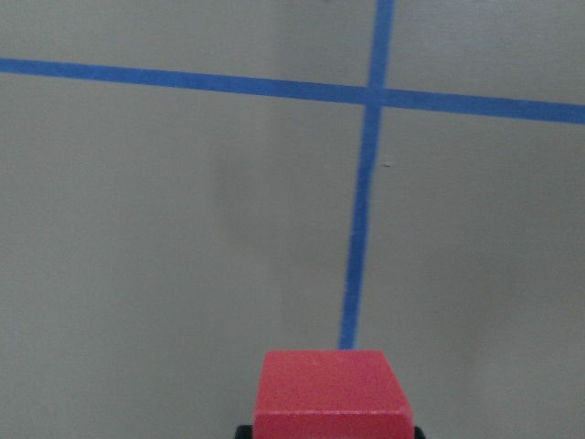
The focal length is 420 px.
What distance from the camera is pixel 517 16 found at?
226 millimetres

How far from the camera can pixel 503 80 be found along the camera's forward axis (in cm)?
22.9

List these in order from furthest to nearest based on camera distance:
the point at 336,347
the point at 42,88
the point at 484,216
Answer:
the point at 42,88 > the point at 336,347 > the point at 484,216

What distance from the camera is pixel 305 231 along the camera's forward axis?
0.838 feet

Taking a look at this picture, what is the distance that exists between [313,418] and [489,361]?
0.513 ft

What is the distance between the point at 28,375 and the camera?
303mm

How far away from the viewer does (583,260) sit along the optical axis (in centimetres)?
22.7

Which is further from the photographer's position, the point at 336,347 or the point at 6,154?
the point at 6,154

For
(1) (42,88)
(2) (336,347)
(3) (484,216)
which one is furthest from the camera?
(1) (42,88)

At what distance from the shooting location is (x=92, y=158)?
0.919ft

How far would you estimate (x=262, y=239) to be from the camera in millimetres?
261

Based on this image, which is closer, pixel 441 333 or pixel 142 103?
pixel 441 333

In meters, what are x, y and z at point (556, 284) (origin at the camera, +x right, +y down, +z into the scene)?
(0.144, 0.037, 0.231)

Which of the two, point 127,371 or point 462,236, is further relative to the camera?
point 127,371

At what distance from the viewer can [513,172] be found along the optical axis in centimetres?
23.1

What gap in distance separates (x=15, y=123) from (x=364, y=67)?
0.238 metres

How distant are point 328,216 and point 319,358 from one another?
0.111 metres

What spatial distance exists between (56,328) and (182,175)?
0.145 m

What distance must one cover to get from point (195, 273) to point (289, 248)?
6.4 centimetres

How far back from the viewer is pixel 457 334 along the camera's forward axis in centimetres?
24.2

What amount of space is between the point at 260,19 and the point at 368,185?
0.119m

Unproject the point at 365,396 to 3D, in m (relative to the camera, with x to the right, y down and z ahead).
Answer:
(0.023, 0.057, 0.134)

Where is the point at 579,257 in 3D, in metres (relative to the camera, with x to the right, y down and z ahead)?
(0.155, 0.021, 0.228)
